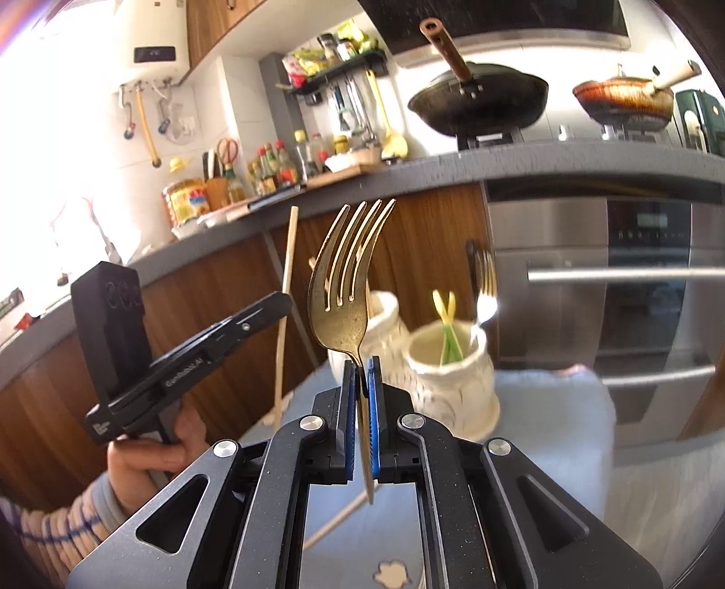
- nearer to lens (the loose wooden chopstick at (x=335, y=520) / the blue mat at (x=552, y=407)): loose wooden chopstick
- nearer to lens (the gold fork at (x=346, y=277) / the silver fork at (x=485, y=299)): gold fork
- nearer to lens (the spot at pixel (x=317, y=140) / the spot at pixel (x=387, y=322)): spot at pixel (x=387, y=322)
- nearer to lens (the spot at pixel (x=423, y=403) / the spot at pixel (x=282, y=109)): spot at pixel (x=423, y=403)
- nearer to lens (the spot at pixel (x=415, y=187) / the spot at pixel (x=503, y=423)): spot at pixel (x=503, y=423)
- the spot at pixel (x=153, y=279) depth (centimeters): 37.9
